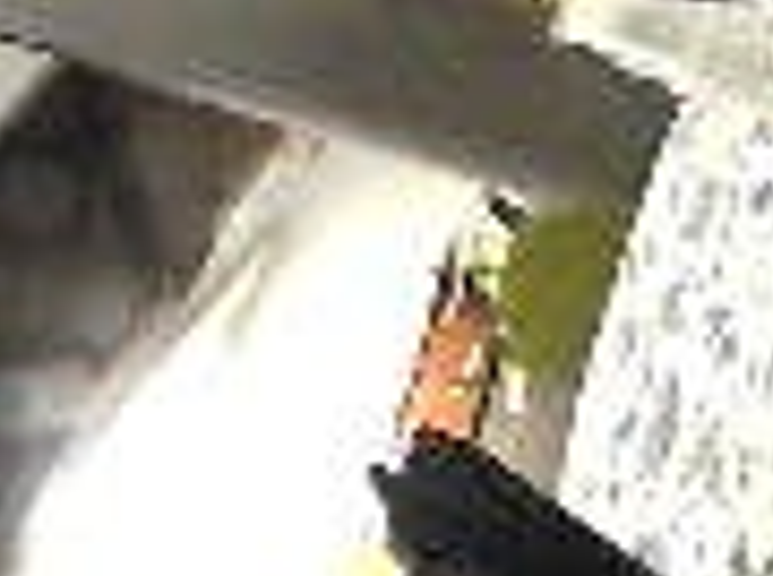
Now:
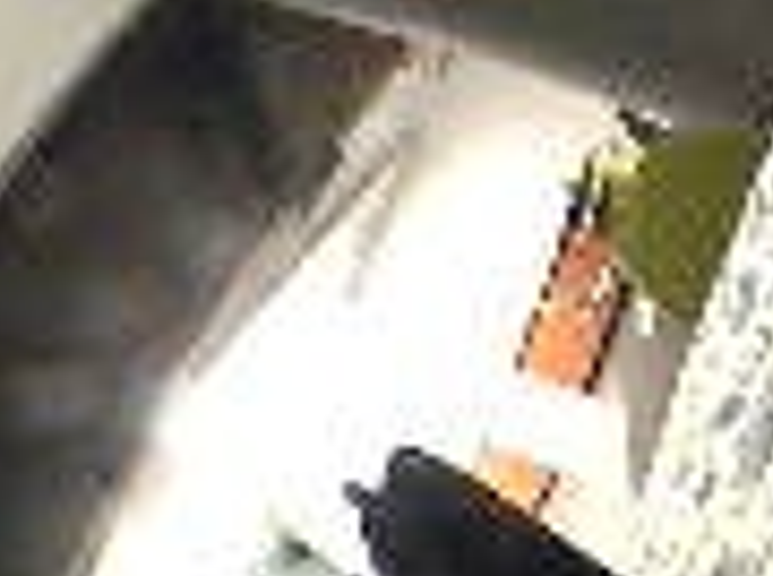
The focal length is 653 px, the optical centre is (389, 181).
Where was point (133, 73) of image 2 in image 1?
[22, 152]
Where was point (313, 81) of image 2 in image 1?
[191, 164]
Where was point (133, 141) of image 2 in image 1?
[20, 219]
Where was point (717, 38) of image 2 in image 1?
[576, 131]
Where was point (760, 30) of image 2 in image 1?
[615, 125]
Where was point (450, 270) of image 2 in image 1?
[321, 354]
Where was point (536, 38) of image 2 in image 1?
[416, 127]
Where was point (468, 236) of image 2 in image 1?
[337, 320]
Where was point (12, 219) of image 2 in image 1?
out of view
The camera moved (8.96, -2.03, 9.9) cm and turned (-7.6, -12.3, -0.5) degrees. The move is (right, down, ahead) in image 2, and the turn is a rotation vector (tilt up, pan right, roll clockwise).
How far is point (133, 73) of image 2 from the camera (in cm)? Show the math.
Match in image 1: (22, 152)
Lens distortion: too large to triangulate
Depth ≈ 207.4 cm
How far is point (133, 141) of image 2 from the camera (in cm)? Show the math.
Match in image 1: (20, 219)
Lens distortion: too large to triangulate
Depth ≈ 220.3 cm
